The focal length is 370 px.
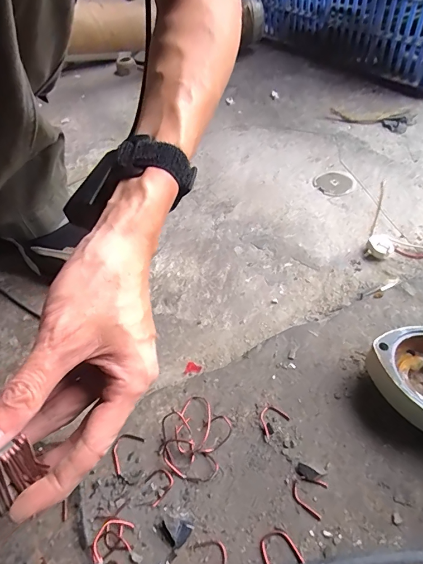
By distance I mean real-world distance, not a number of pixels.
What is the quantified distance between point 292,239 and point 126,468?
320mm

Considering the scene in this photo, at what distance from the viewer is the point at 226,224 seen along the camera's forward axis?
0.497 meters

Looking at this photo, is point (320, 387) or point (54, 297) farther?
point (320, 387)

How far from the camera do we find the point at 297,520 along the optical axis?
237mm

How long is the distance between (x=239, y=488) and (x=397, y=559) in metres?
0.099

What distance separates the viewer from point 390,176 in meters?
0.530

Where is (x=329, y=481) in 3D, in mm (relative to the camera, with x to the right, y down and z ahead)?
(80, 135, 249)

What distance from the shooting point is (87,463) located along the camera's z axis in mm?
193

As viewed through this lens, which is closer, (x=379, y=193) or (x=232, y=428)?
(x=232, y=428)

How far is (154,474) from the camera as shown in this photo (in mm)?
264

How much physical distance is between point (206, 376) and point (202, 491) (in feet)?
0.279

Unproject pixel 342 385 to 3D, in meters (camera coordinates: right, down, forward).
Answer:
(0.104, 0.082, 0.292)

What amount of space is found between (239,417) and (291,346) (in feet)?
0.244

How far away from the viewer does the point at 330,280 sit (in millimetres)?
422

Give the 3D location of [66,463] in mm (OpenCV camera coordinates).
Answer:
(-75, 95, 193)

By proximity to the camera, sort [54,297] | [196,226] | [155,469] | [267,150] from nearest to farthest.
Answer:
[54,297], [155,469], [196,226], [267,150]

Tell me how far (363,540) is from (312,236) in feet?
1.074

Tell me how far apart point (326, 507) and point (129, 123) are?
27.15 inches

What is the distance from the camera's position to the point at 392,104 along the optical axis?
0.675 meters

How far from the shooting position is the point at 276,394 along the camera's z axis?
292 millimetres

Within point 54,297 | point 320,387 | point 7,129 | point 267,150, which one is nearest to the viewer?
point 54,297

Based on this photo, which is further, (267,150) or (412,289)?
(267,150)

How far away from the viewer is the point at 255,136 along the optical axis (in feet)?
2.095
